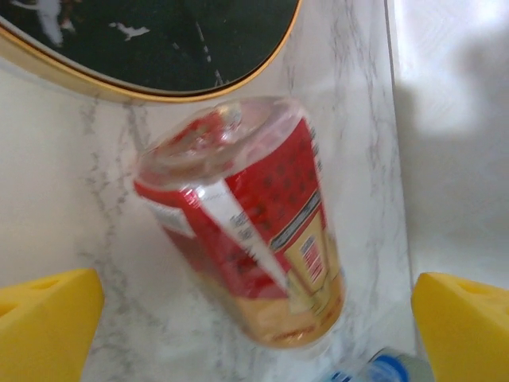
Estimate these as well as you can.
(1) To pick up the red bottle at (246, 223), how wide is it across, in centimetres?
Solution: 5.8 cm
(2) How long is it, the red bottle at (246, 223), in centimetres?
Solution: Maybe 10.5 cm.
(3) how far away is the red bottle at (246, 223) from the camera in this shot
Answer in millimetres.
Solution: Its depth is about 89 mm.
